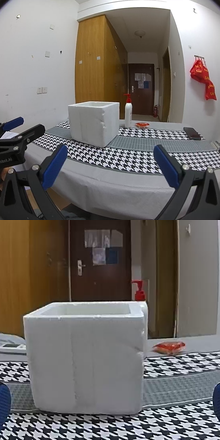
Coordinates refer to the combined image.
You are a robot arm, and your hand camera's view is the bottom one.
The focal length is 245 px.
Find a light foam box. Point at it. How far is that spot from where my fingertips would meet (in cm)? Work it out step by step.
Where the fingertips would meet: pixel (110, 375), depth: about 13.1 cm
Light foam box: pixel (85, 359), depth: about 34.9 cm
Forward = object depth - fingertip depth = 34.9 - 13.1 = 21.8 cm
Right of the fingertips: about -3.6 cm
Down from the fingertips: about 3.4 cm
Straight-line distance = sqrt(forward^2 + right^2 + down^2) = sqrt(21.8^2 + (-3.6)^2 + 3.4^2) = 22.4 cm
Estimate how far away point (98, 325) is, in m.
0.341
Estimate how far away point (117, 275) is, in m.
4.123
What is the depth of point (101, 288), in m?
4.140
